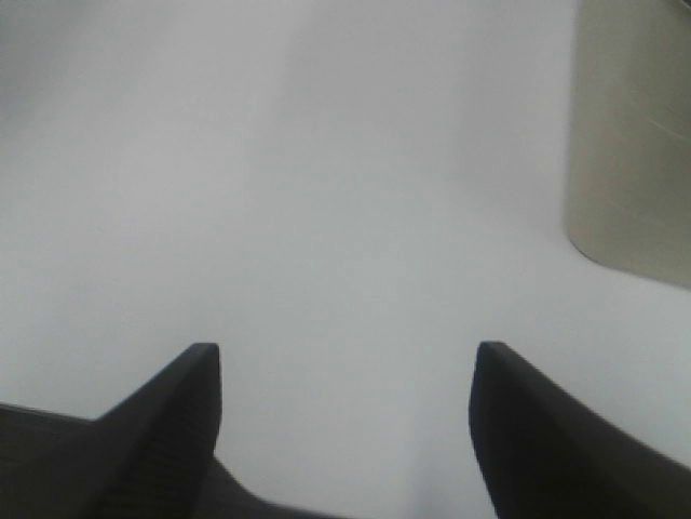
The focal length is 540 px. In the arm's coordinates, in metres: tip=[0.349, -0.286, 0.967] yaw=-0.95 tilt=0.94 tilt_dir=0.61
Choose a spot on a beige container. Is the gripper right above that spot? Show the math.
Beige container: pixel (629, 161)
Where the gripper would land: (329, 511)
Gap right in the picture ≈ 0.159 m
Gap up in the picture ≈ 0.155 m
Picture right, in the arm's axes = (cos(yaw), sin(yaw)) = (cos(-0.95), sin(-0.95)) = (0.582, -0.813)
Picture up, in the arm's axes = (-sin(yaw), cos(yaw)) = (0.813, 0.582)
Move = gap right · picture right + gap up · picture up = 0.159 · (0.582, -0.813) + 0.155 · (0.813, 0.582) = (0.219, -0.039) m
Target = tip + move = (0.349, -0.286) + (0.219, -0.039) = (0.568, -0.325) m
Distance to move = √(0.219² + (-0.039)²) = 0.222 m
Lined up (within 0.02 m)? 0.222 ≥ 0.02, so no
